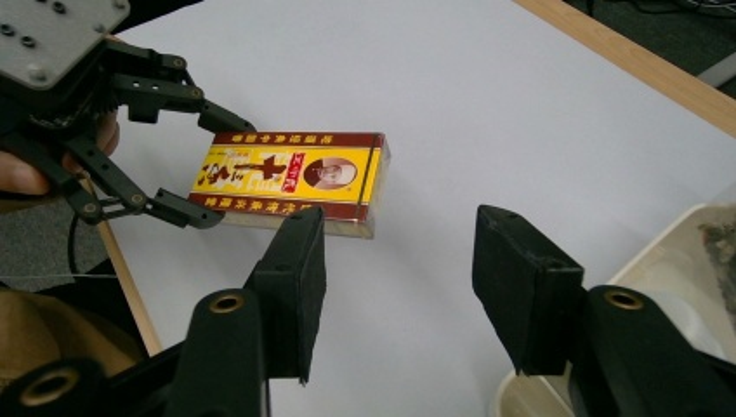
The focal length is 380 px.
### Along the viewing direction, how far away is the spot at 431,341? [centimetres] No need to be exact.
27

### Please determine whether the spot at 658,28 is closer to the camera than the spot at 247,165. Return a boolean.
False

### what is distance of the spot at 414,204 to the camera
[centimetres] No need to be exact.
33

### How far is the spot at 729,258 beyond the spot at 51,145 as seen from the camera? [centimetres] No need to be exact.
3

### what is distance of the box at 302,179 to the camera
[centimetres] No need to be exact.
22

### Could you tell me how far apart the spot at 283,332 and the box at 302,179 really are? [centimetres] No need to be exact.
16

